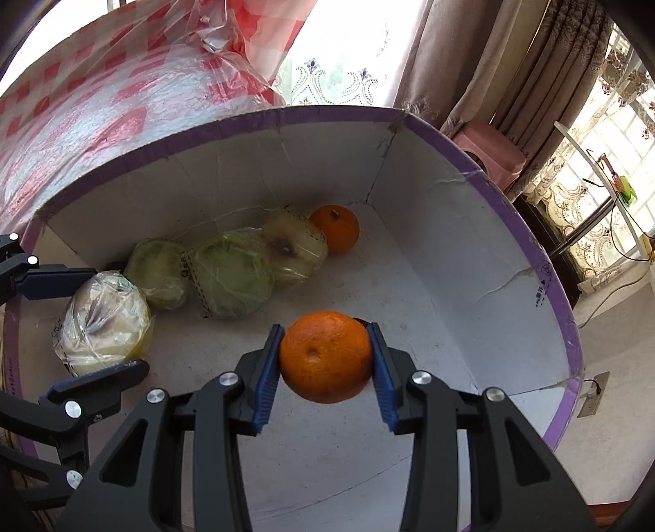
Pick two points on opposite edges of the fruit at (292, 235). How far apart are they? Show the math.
Actual size ≈ 5.6 cm
Edges: (284, 209), (306, 279)
Size in pixels = √((306 - 284)² + (279 - 209)²) = 73 px
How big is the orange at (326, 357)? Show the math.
Actual size ≈ 3.8 cm
Edges: (279, 357), (372, 357)
Size in pixels = 372 - 279 = 93 px
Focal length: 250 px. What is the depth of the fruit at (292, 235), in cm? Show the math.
Distance = focal length · actual size / size in pixels = 250 · 5.6 / 73 = 19.2 cm
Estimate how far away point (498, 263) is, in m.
0.154
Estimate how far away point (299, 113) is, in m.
0.148
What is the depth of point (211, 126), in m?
0.129
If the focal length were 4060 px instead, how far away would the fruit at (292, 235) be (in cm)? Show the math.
Distance = focal length · actual size / size in pixels = 4060 · 5.6 / 73 = 311.5 cm
